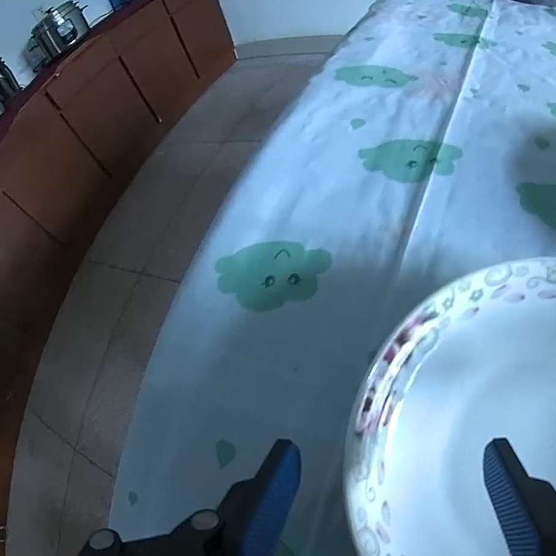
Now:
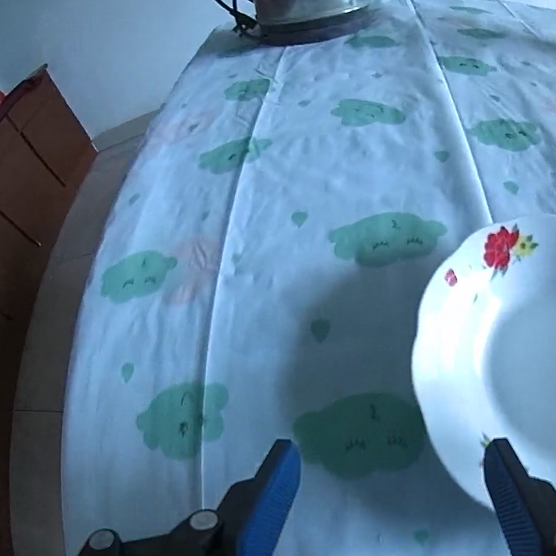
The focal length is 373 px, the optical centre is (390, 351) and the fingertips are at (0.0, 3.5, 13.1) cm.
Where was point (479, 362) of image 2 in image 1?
out of view
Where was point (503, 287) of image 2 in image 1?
out of view
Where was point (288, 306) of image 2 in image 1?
[518, 125]
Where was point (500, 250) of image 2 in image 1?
out of view
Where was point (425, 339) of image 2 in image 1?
out of view
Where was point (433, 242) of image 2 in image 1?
out of view
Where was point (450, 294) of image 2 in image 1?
out of view
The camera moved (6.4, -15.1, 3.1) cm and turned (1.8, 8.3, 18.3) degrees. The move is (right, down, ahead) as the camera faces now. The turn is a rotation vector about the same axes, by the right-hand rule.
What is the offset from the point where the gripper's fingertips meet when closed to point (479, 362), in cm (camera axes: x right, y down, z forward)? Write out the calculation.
Same point in image 1: out of view, so can't triangulate
Depth by eye ≈ 19.3 cm
Right of the camera = (x - centre x) × depth / focal length = (479 - 390) × 19.3 / 373 = 4.6 cm
Down from the camera = (y - centre y) × depth / focal length = (362 - 351) × 19.3 / 373 = 0.6 cm
From the fingertips = (right, down, depth) - fingertips = (4.6, 0.6, 19.3) - (0.0, 3.5, 13.1) = (4.6, -2.9, 6.2) cm
Between the fingers? no
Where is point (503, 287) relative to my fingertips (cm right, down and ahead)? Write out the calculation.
Same point in image 1: out of view, so can't triangulate
Depth by eye ≈ 20.2 cm
Right of the camera ≈ 6.4 cm
Down from the camera ≈ -3.6 cm
From the fingertips = (right, down, depth) - fingertips = (6.4, -3.6, 20.2) - (0.0, 3.5, 13.1) = (6.4, -7.1, 7.1) cm
Between the fingers? no
